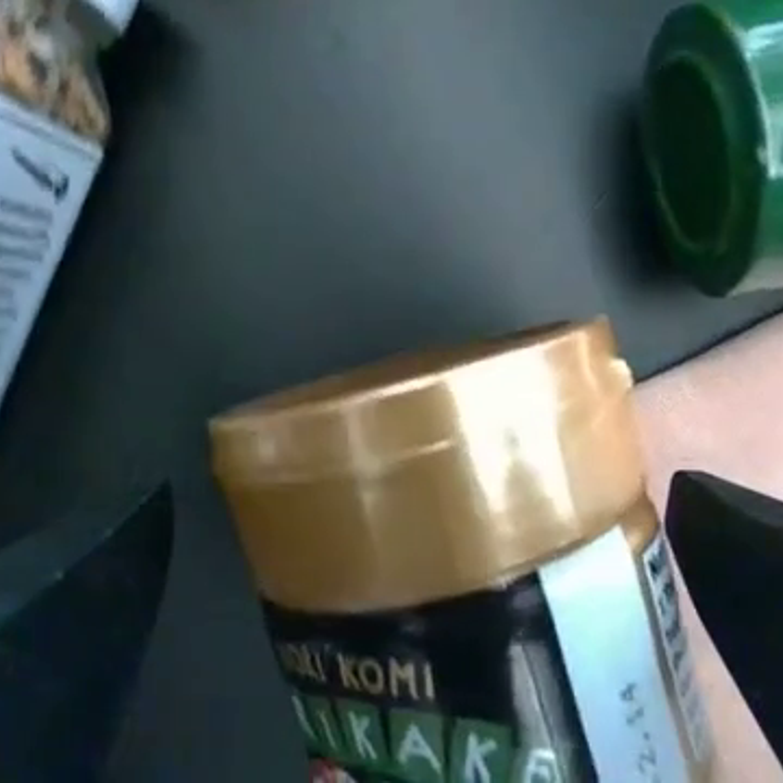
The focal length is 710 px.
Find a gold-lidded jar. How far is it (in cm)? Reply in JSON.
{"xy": [475, 568], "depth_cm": 7.9}
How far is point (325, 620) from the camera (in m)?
0.086
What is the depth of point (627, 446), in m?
0.090
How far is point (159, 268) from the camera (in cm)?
14.5
